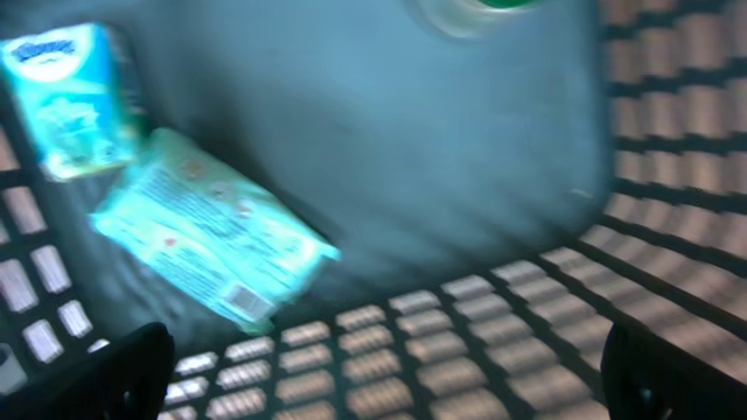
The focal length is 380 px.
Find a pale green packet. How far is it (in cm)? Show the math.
Location: (203, 225)
Edges: (127, 170), (299, 295)
Span in pixels = √((299 - 127)² + (295 - 170)²) = 213 px
Actual span ≈ 12.4 cm
Distance from the camera = focal length · actual span / span in pixels = 380 · 12.4 / 213 = 22.1 cm
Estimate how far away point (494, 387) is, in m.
0.17
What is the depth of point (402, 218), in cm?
26.1
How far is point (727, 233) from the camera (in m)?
0.19
